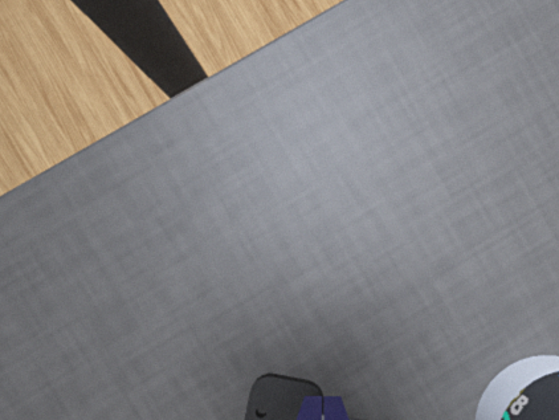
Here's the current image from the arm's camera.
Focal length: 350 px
What's the distance to the point at (416, 130) from the camera position?
A) 125.4 cm
B) 27.5 cm
C) 12.9 cm
D) 58.7 cm
-> C
Could you work out the distance between the point at (416, 317) and the point at (202, 31)?
A) 28.3 cm
B) 120.0 cm
C) 45.8 cm
D) 74.1 cm
-> B
Determine whether the point at (416, 317) is positioned farther from the camera than the point at (202, 31).
A) Yes
B) No
-> B
How much distance separates the camera from the key near (285, 410)?
A) 22.2 cm
B) 12.0 cm
C) 76.2 cm
D) 41.2 cm
-> B
